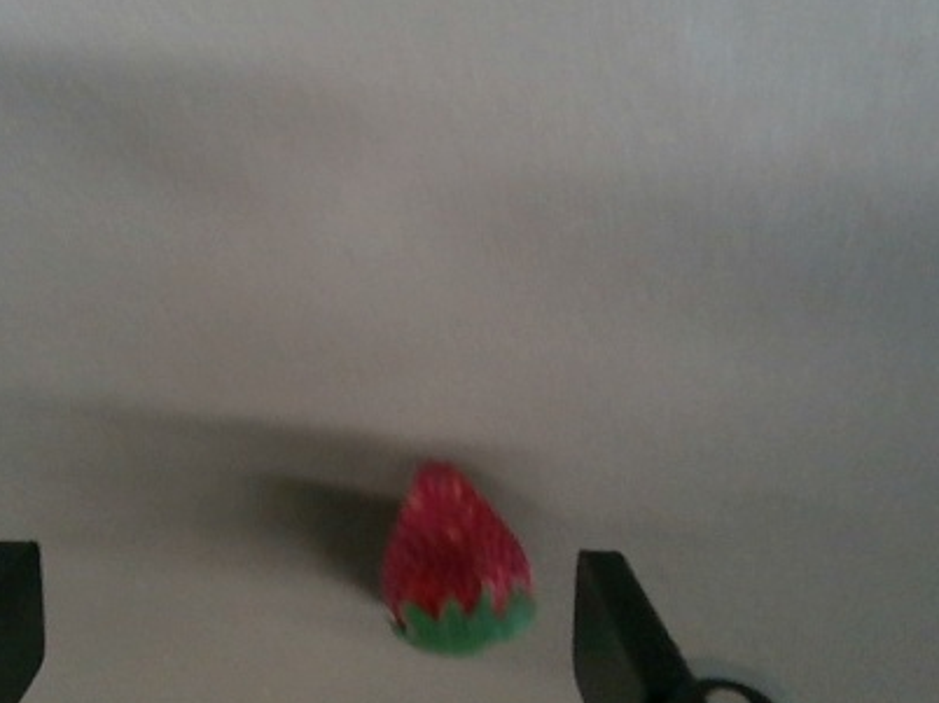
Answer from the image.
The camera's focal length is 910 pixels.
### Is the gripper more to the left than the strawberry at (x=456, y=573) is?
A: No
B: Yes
B

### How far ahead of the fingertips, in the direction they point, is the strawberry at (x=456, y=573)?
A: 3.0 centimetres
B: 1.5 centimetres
B

